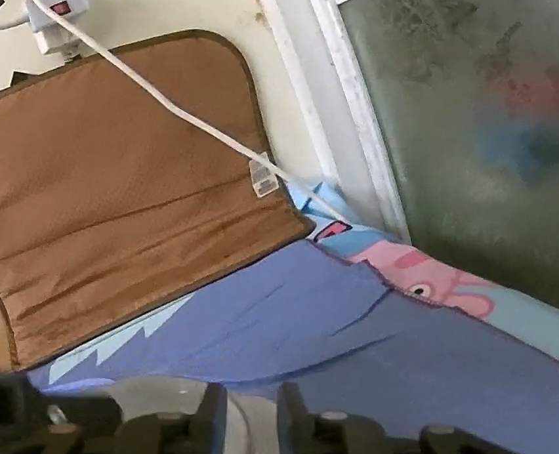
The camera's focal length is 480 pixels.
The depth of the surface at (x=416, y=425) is 0.216 m.
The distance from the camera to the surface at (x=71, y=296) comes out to 0.536 m.
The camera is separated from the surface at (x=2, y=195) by 0.501 m.
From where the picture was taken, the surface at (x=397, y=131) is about 0.577 m away.
